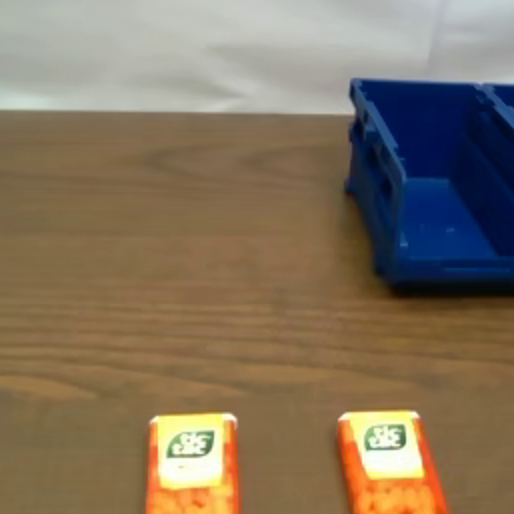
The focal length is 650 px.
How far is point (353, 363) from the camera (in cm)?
34.3
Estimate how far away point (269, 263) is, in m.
0.41
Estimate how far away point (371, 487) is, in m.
0.27
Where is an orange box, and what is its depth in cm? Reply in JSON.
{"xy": [393, 477], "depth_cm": 27.2}
